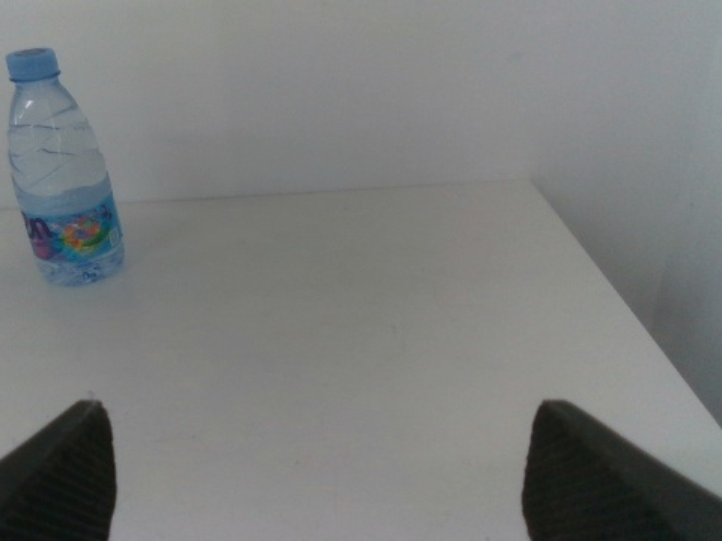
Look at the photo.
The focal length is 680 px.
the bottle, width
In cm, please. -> 6.4 cm
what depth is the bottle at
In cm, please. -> 47.6 cm
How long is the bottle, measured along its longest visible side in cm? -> 16.9 cm
